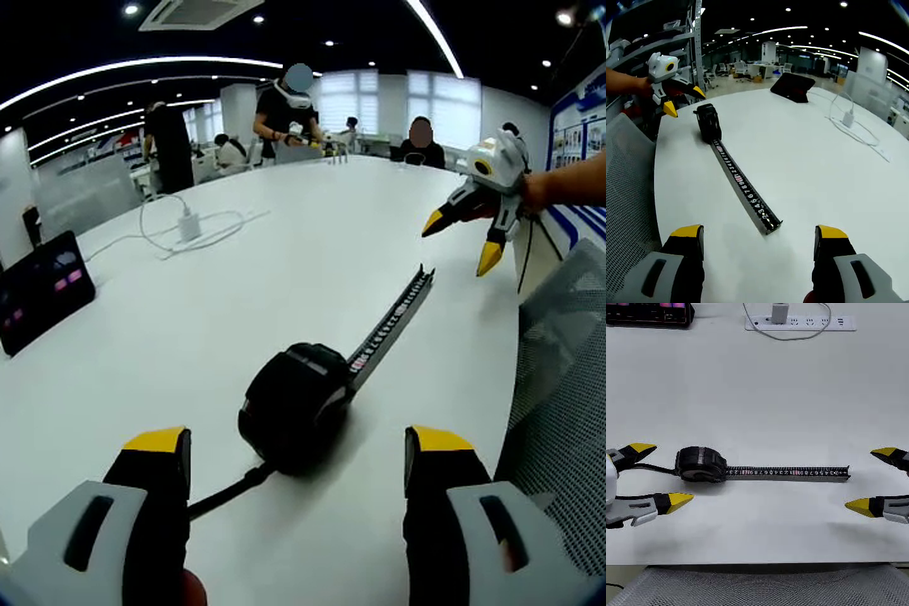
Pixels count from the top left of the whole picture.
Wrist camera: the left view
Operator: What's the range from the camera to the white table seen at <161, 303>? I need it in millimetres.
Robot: 356
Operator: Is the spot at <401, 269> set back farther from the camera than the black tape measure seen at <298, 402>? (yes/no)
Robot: Yes.
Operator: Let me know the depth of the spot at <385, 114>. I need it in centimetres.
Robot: 446.2
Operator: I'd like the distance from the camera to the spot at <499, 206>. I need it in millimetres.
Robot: 298
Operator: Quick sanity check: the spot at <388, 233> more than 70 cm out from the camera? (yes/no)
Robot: No.
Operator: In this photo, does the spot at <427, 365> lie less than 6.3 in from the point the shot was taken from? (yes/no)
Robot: No.
